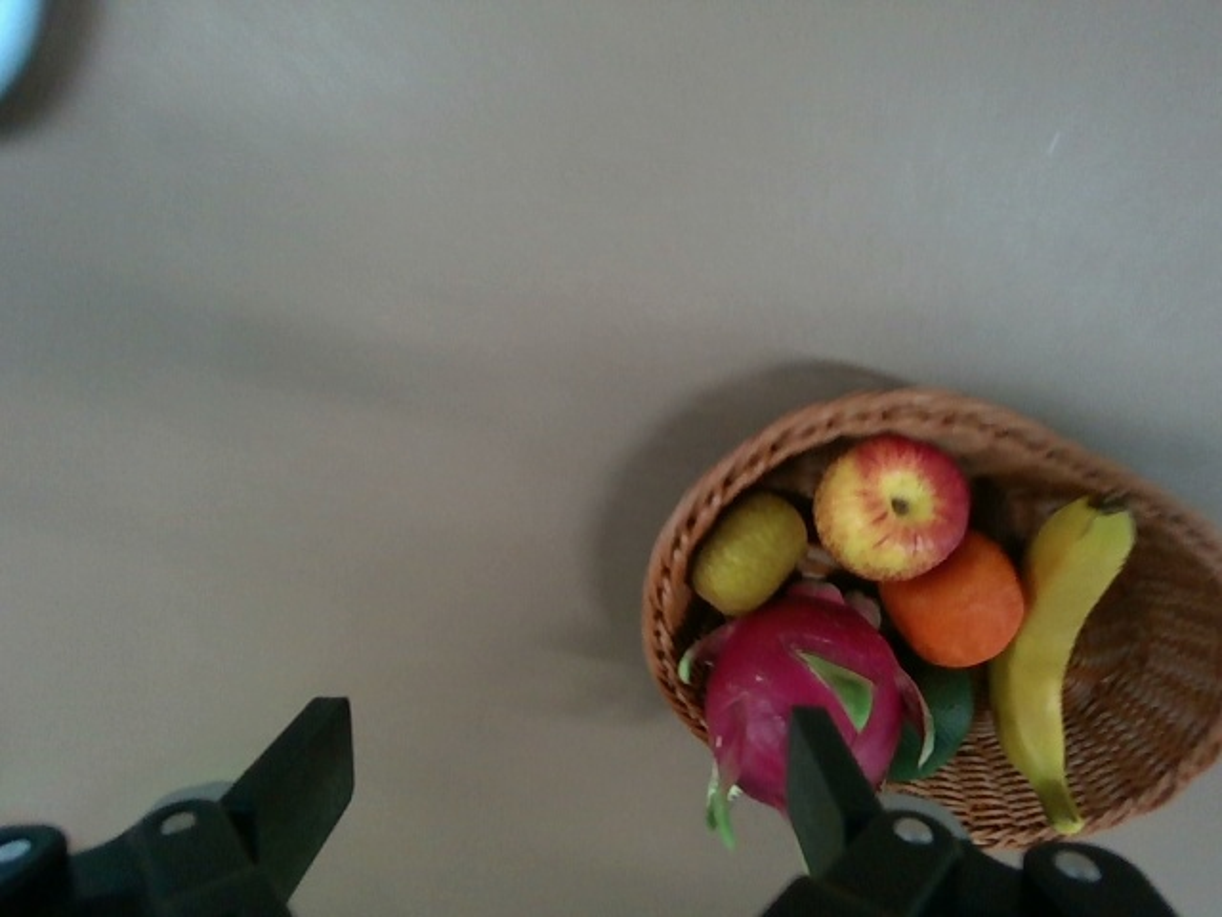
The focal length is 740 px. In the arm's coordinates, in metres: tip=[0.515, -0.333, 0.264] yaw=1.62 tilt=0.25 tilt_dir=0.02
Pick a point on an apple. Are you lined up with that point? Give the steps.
Apple: at (892, 501)
Going straight down, the gripper lands at: (600, 421)
Gap right in the image ≈ 0.139 m
Gap up in the image ≈ -0.020 m
Image right, in the arm's axes = (cos(yaw), sin(yaw)) = (cos(1.62), sin(1.62)) = (-0.049, 0.999)
Image up, in the arm's axes = (-sin(yaw), cos(yaw)) = (-0.999, -0.049)
Move = gap right · image right + gap up · image up = 0.139 · (-0.049, 0.999) + (-0.020) · (-0.999, -0.049) = (0.013, 0.140) m
Goal = tip + move = (0.515, -0.333) + (0.013, 0.140) = (0.528, -0.193) m
Length of the move = √(0.013² + 0.140²) = 0.141 m
Lined up (within 0.02 m)? 0.141 ≥ 0.02, so no
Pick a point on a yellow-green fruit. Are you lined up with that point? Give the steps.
Yellow-green fruit: at (753, 549)
Going straight down, the gripper lands at: (600, 421)
Gap right in the image ≈ 0.076 m
Gap up in the image ≈ -0.048 m
Image right, in the arm's axes = (cos(yaw), sin(yaw)) = (cos(1.62), sin(1.62)) = (-0.049, 0.999)
Image up, in the arm's axes = (-sin(yaw), cos(yaw)) = (-0.999, -0.049)
Move = gap right · image right + gap up · image up = 0.076 · (-0.049, 0.999) + (-0.048) · (-0.999, -0.049) = (0.044, 0.078) m
Goal = tip + move = (0.515, -0.333) + (0.044, 0.078) = (0.559, -0.255) m
Length of the move = √(0.044² + 0.078²) = 0.090 m
Lined up (within 0.02 m)? 0.090 ≥ 0.02, so no
